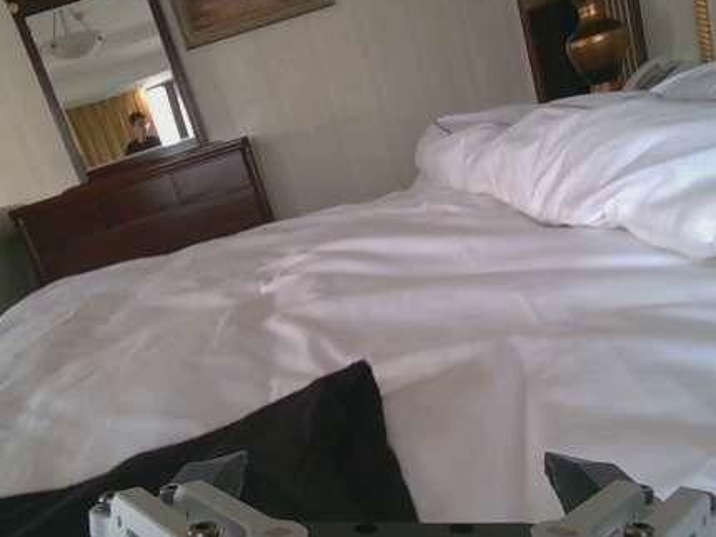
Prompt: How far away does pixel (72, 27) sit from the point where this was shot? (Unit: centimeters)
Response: 332.7 cm

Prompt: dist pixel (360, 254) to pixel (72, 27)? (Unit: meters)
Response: 3.048 m

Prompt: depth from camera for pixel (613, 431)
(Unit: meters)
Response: 0.328 m

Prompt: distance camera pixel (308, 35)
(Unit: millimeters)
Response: 3494 mm

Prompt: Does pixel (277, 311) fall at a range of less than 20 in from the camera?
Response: no

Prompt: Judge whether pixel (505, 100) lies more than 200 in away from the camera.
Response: no

